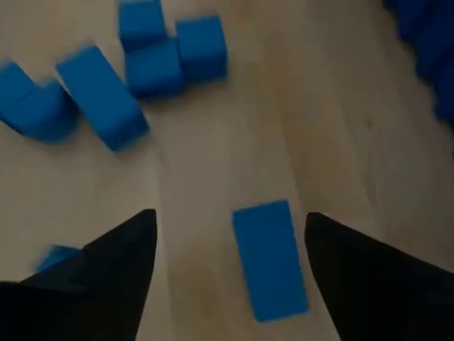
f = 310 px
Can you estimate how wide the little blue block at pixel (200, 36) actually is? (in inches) approximately 1.1 inches
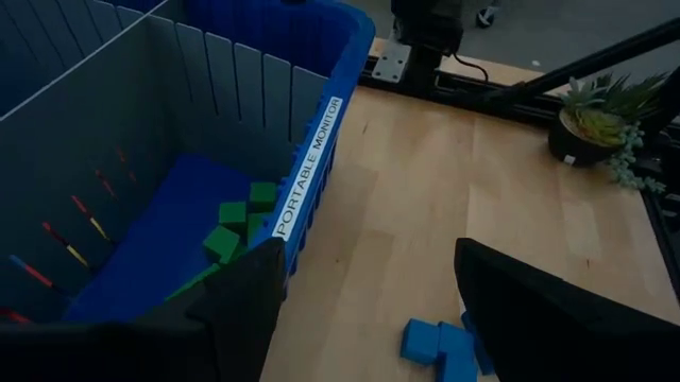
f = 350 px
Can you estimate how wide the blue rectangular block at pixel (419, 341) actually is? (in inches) approximately 1.3 inches
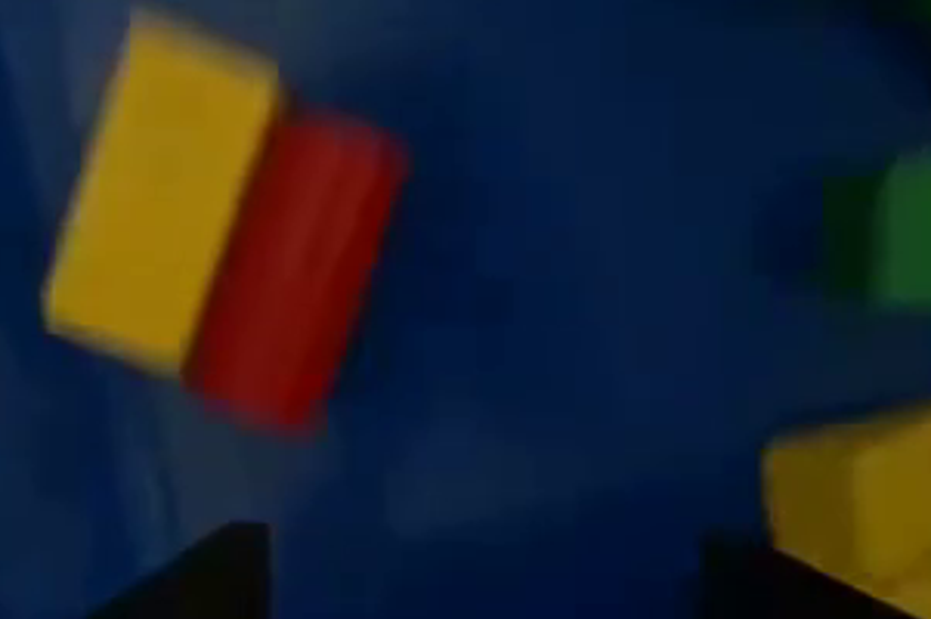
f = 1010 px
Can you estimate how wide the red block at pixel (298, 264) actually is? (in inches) approximately 1.1 inches
